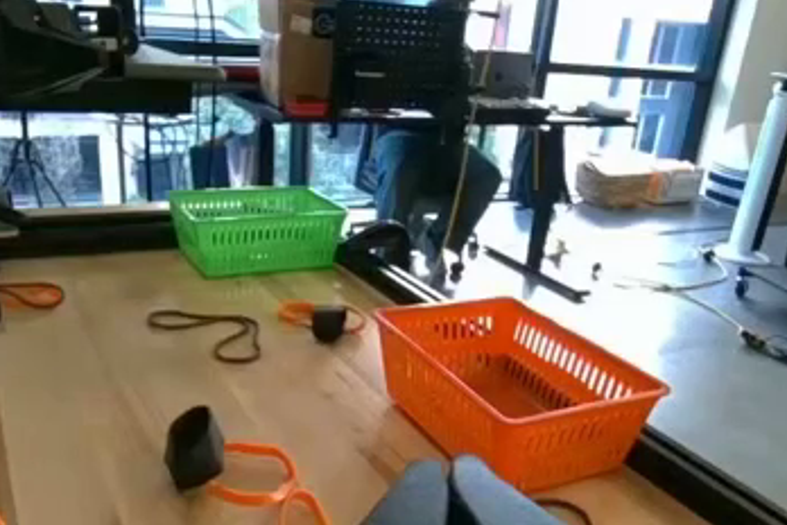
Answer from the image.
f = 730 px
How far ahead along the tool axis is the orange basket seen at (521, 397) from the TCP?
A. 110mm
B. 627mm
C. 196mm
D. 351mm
D
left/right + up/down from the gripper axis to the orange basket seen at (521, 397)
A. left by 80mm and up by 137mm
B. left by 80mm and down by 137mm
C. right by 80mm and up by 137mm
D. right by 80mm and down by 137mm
D
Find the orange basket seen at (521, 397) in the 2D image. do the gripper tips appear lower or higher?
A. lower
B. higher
A
